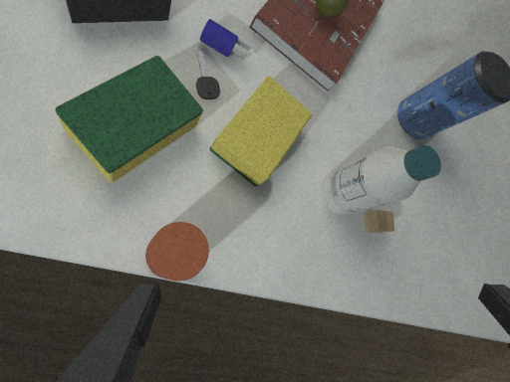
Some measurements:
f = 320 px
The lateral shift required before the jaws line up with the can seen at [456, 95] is 219 mm to the right.
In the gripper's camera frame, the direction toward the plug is up.
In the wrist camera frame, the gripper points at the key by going up.
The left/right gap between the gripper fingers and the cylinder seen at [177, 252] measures 84 mm to the left.
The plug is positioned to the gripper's left.
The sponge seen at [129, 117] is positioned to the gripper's left.
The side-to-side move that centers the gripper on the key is 77 mm to the left.
